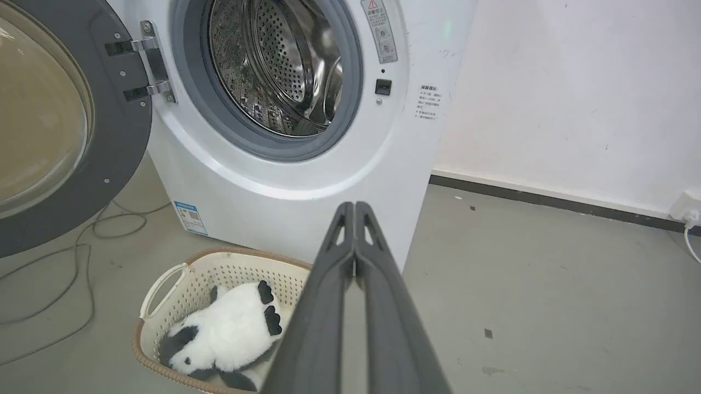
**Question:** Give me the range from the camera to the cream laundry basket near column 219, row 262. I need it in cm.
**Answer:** Roughly 56.9 cm.

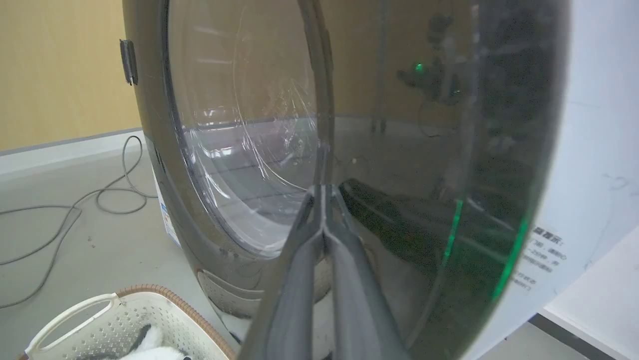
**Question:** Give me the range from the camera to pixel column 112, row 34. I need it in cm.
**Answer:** Roughly 77.1 cm.

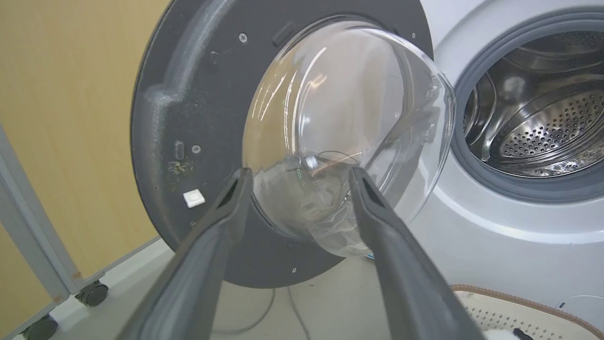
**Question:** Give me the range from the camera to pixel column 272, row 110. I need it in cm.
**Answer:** Roughly 23.7 cm.

